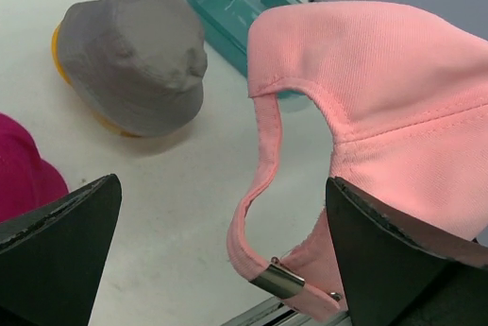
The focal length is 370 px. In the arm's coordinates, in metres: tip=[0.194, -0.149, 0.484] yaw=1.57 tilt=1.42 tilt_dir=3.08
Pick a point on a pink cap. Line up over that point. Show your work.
Pink cap: at (429, 106)
Where the gripper would land: (109, 301)
Offset right in the image: about 0.084 m
Offset up in the image: about 0.037 m
Image right, in the arm's axes = (cos(yaw), sin(yaw)) = (cos(1.57), sin(1.57)) = (0.001, 1.000)
Image up, in the arm's axes = (-sin(yaw), cos(yaw)) = (-1.000, 0.001)
Move = offset right * image right + offset up * image up = 0.084 * (0.001, 1.000) + 0.037 * (-1.000, 0.001) = (-0.037, 0.084) m
New position = tip + move = (0.194, -0.149) + (-0.037, 0.084) = (0.157, -0.065) m
Length of the move = sqrt((-0.037)^2 + 0.084^2) = 0.092 m
Already lined up (within 0.02 m)? 0.092 >= 0.02, so no
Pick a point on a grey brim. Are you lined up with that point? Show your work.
Grey brim: at (145, 114)
Where the gripper would land: (109, 301)
Offset right in the image: about -0.002 m
Offset up in the image: about 0.250 m
Image right, in the arm's axes = (cos(yaw), sin(yaw)) = (cos(1.57), sin(1.57)) = (0.001, 1.000)
Image up, in the arm's axes = (-sin(yaw), cos(yaw)) = (-1.000, 0.001)
Move = offset right * image right + offset up * image up = -0.002 * (0.001, 1.000) + 0.250 * (-1.000, 0.001) = (-0.250, -0.002) m
New position = tip + move = (0.194, -0.149) + (-0.250, -0.002) = (-0.056, -0.151) m
Length of the move = sqrt((-0.250)^2 + (-0.002)^2) = 0.250 m
Lined up (within 0.02 m)? 0.250 >= 0.02, so no
